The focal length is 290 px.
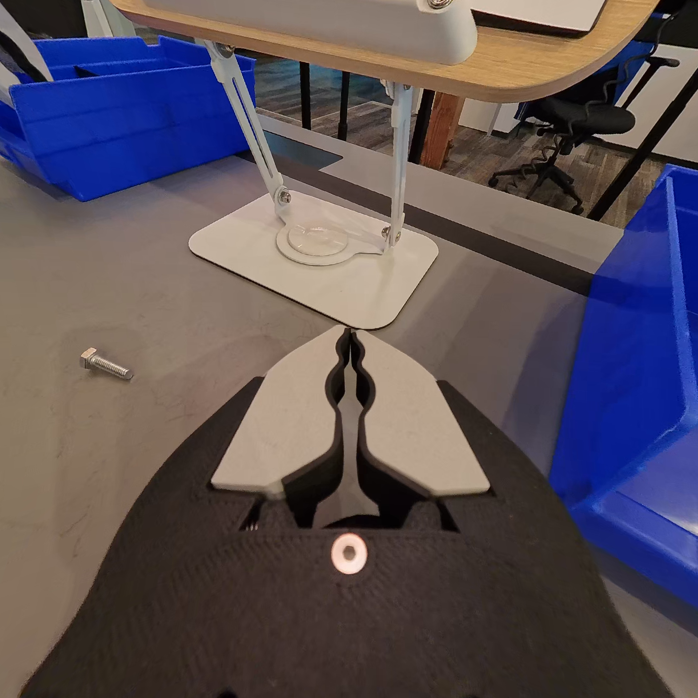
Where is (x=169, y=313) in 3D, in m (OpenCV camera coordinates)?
(-0.145, -0.029, 0.237)

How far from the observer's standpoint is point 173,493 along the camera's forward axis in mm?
63

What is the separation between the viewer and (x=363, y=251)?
11.75 inches

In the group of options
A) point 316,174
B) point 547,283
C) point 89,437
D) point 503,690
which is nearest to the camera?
point 503,690

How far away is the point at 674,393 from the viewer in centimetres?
9.9

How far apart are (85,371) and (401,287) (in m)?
0.251

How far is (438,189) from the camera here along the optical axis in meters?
0.423

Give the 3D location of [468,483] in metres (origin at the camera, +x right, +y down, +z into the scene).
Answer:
(0.027, 0.030, 0.066)

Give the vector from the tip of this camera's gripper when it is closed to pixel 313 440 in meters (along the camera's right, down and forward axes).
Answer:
(-0.010, 0.031, -0.070)

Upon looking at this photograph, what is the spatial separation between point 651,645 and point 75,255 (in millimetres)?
470

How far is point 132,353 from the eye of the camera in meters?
0.210

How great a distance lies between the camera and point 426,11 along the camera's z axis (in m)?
0.120

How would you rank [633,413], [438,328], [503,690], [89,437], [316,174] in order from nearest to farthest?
[503,690] → [633,413] → [89,437] → [438,328] → [316,174]

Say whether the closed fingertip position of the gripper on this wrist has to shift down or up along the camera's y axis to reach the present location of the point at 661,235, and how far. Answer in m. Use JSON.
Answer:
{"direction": "up", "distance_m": 0.061}

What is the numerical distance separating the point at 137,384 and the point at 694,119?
4.607 metres

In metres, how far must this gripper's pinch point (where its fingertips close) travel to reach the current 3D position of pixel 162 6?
0.242

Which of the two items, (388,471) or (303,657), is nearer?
(303,657)

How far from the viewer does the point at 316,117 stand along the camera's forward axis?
3.022 meters

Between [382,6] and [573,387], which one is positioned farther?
[573,387]

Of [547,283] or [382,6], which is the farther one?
[547,283]

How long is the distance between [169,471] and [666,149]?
471.7 cm

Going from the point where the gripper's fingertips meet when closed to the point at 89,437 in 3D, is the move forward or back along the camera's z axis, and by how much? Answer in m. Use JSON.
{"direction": "forward", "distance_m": 0.027}

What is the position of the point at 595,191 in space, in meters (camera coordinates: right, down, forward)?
(2.031, -1.295, 2.411)

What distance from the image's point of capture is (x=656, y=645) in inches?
5.19

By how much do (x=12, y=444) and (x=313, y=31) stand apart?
278 mm

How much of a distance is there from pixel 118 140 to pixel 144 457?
36.4 centimetres

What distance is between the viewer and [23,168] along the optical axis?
0.322 metres
